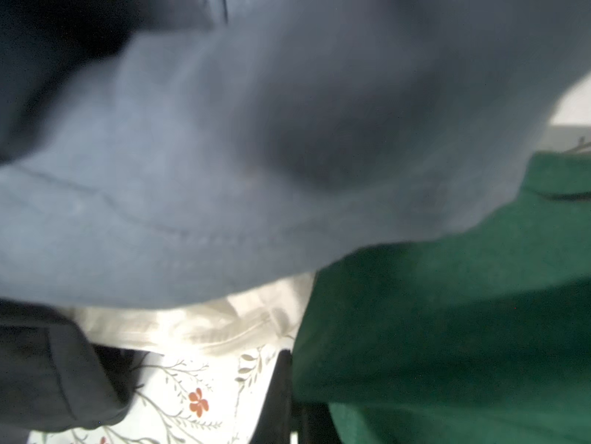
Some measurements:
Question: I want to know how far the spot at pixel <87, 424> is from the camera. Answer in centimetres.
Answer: Close to 14 cm.

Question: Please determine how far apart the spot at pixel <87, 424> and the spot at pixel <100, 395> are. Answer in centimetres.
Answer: 3 cm

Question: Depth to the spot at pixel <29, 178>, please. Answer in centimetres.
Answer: It's 4 cm away.

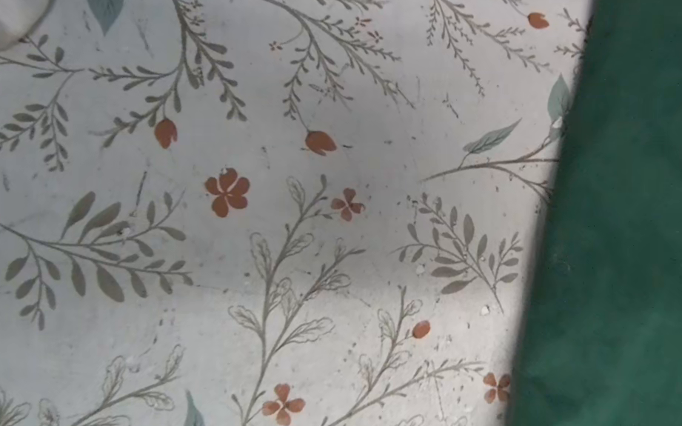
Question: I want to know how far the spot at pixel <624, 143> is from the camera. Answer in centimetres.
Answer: Close to 20 cm.

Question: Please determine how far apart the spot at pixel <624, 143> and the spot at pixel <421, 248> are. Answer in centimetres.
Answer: 10 cm

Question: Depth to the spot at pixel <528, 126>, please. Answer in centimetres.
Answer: It's 21 cm away.

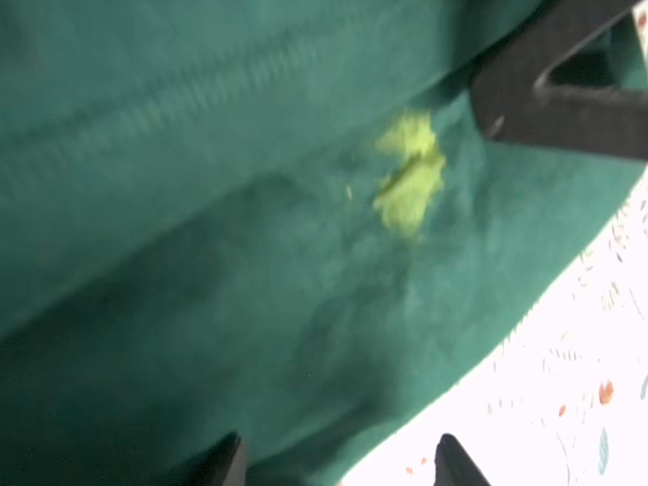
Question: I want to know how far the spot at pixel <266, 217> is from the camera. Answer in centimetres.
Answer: Close to 9 cm.

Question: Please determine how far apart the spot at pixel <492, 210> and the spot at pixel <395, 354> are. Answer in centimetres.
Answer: 5 cm

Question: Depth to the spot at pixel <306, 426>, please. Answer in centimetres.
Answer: It's 11 cm away.

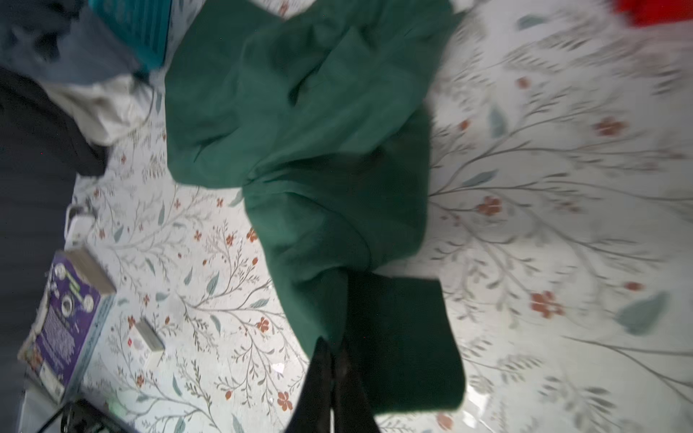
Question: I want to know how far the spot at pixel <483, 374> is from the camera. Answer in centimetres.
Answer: Close to 19 cm.

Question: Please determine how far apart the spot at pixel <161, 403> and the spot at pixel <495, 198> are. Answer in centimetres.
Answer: 45 cm

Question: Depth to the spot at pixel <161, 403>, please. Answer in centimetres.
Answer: It's 32 cm away.

